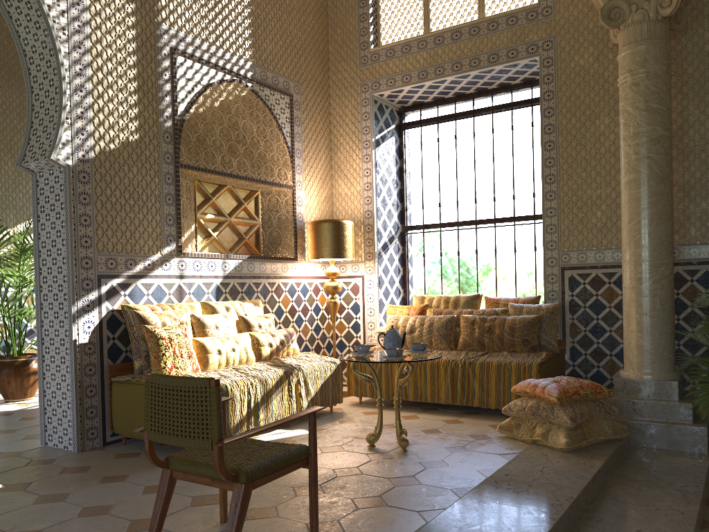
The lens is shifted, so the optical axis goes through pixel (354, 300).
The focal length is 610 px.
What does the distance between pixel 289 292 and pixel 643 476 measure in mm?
5725

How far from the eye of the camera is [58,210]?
671 centimetres

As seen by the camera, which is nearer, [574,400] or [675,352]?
[574,400]

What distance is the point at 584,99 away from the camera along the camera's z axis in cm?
846

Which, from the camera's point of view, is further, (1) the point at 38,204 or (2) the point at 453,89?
(2) the point at 453,89

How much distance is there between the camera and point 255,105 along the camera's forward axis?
9149 mm

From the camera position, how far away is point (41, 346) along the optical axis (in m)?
6.94

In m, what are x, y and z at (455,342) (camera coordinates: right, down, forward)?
(1.48, 0.62, 8.97)

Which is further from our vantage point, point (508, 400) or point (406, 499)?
point (508, 400)

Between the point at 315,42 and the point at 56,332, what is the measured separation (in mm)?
6540

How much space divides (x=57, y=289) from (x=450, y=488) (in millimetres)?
4699

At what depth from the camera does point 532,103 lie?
9815 mm

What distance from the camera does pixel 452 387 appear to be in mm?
8174

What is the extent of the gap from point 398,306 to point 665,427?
420cm

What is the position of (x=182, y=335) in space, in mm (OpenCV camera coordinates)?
(-1970, 405, 7019)

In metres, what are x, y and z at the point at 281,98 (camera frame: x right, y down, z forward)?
(-1.15, -3.17, 9.66)

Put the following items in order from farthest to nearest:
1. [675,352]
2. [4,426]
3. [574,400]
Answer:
[4,426]
[675,352]
[574,400]

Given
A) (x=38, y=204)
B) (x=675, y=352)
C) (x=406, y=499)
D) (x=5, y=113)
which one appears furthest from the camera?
(x=5, y=113)

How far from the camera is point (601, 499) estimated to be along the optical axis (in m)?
5.35

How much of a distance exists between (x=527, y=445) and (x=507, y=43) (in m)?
5.90

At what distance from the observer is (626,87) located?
736cm

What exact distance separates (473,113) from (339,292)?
149 inches

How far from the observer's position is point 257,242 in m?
9.57
